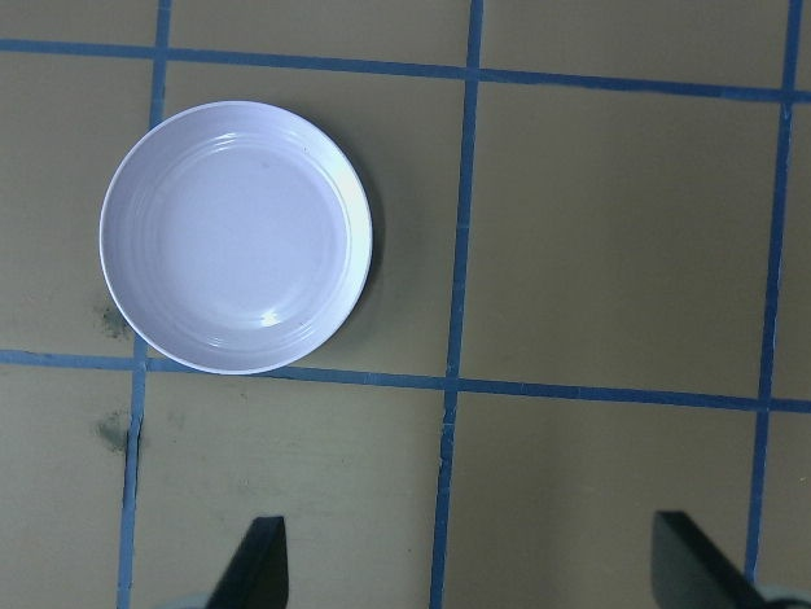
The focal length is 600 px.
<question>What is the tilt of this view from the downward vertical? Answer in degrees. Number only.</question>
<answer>2</answer>
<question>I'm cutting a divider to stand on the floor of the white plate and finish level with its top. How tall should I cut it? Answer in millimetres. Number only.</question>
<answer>22</answer>
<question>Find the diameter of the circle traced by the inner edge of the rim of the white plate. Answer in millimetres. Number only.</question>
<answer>188</answer>
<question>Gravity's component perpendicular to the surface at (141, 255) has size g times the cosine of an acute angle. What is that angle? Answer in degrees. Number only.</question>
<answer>27</answer>
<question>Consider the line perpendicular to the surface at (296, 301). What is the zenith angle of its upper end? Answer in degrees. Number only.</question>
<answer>5</answer>
